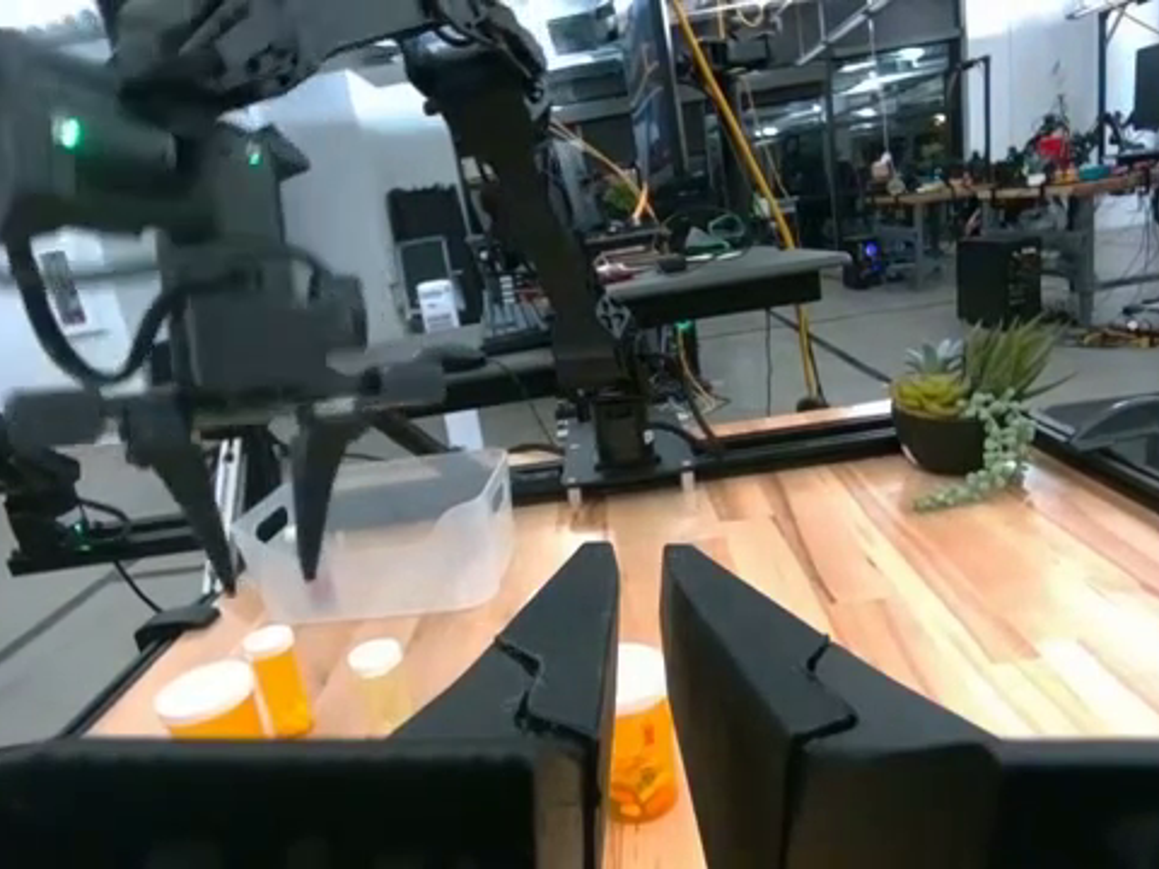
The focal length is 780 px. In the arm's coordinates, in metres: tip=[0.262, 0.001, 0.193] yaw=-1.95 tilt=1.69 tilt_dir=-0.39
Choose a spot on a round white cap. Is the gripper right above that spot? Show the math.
Round white cap: at (208, 689)
Going straight down, the gripper lands: below the picture
Gap right in the picture ≈ -0.218 m
Gap up in the picture ≈ 0.246 m
Picture right, in the arm's axes = (cos(yaw), sin(yaw)) = (cos(-1.95), sin(-1.95)) = (-0.370, -0.929)
Picture up, in the arm's axes = (-sin(yaw), cos(yaw)) = (0.929, -0.370)
Move = gap right * picture right + gap up * picture up = -0.218 * (-0.370, -0.929) + 0.246 * (0.929, -0.370) = (0.309, 0.112) m
New position = tip + move = (0.262, 0.001) + (0.309, 0.112) = (0.571, 0.113) m
Distance to move = sqrt(0.309^2 + 0.112^2) = 0.329 m
Lined up (within 0.02 m)? 0.329 >= 0.02, so no
